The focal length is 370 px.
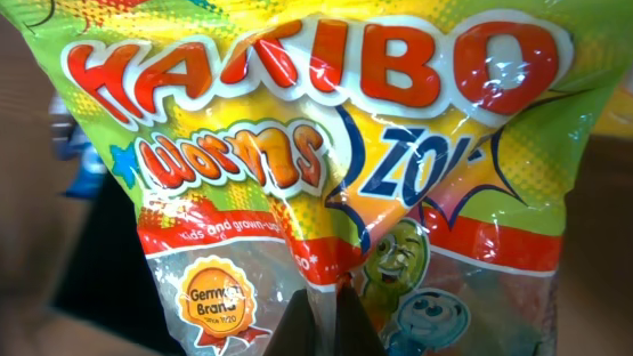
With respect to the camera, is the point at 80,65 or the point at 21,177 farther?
the point at 21,177

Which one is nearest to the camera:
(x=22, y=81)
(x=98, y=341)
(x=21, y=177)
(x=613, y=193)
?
(x=613, y=193)

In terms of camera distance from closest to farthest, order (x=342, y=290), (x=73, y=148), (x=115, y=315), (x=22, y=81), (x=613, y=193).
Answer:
(x=342, y=290)
(x=613, y=193)
(x=115, y=315)
(x=73, y=148)
(x=22, y=81)

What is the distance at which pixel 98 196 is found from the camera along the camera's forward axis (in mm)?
296

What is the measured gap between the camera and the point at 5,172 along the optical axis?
451 millimetres

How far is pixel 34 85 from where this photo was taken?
487mm

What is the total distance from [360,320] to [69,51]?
97mm

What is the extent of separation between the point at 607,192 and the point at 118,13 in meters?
0.308

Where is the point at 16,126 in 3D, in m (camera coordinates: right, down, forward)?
(-0.385, -0.067, 0.473)

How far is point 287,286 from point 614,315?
9.99 inches

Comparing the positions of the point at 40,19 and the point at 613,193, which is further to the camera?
the point at 613,193

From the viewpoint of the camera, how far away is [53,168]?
1.409 feet

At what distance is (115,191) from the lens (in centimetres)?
30.8

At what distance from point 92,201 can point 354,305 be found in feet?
0.923

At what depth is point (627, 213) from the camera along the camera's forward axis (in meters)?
0.250

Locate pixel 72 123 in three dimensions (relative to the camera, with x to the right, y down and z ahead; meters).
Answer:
(-0.271, -0.060, 0.409)

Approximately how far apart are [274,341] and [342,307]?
0.020 meters

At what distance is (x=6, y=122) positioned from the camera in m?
0.481

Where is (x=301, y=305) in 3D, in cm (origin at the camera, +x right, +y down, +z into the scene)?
(-0.3, 2.9, 8.5)

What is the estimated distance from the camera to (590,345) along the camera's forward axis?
23.4 cm

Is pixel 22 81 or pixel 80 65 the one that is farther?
pixel 22 81

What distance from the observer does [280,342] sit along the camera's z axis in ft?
0.224

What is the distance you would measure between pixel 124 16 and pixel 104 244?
26.6 cm
